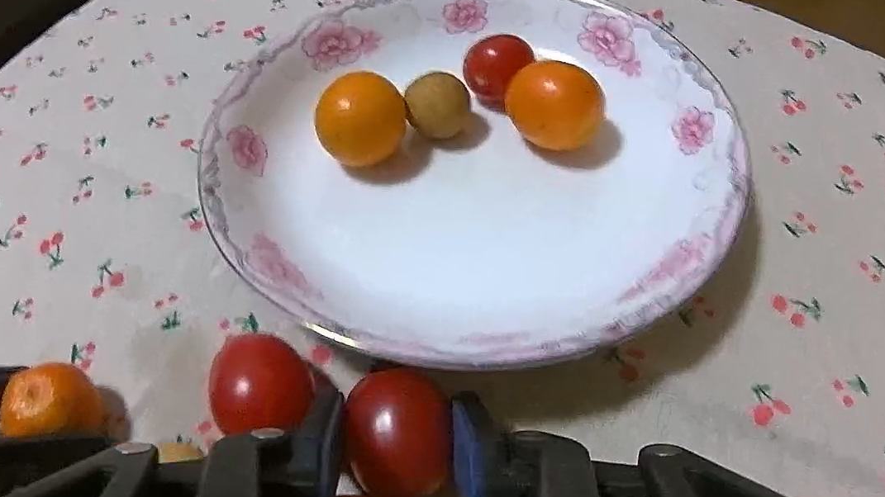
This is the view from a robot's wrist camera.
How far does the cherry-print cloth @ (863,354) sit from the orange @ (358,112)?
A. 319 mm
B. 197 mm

B. 197 mm

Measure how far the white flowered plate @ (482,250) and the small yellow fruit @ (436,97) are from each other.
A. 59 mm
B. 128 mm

A. 59 mm

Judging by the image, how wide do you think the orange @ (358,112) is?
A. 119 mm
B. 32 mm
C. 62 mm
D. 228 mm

B. 32 mm

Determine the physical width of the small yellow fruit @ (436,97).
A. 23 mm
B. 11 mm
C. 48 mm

A. 23 mm

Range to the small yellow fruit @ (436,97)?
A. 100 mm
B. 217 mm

B. 217 mm

